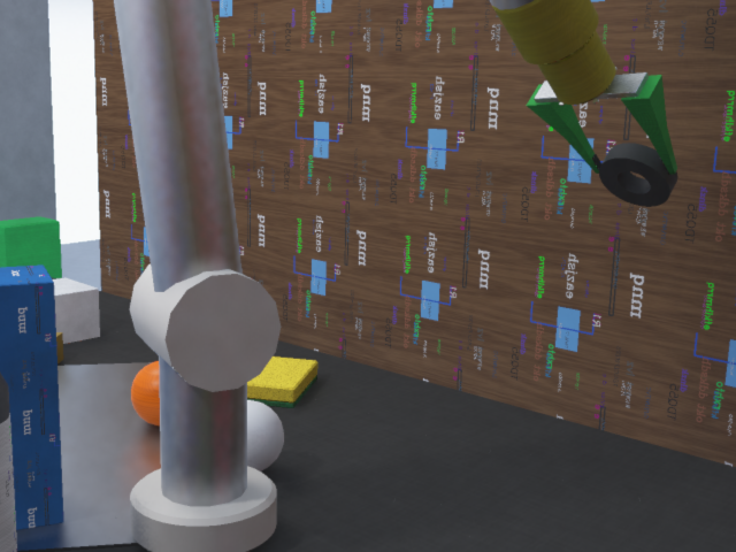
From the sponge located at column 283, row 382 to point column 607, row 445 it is 35 cm.
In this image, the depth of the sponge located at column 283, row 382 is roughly 106 cm.
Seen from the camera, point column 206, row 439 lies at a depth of 71 cm.
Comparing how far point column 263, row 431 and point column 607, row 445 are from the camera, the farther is point column 607, row 445.
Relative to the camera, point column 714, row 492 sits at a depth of 87 cm.
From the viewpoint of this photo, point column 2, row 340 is 71 cm away.
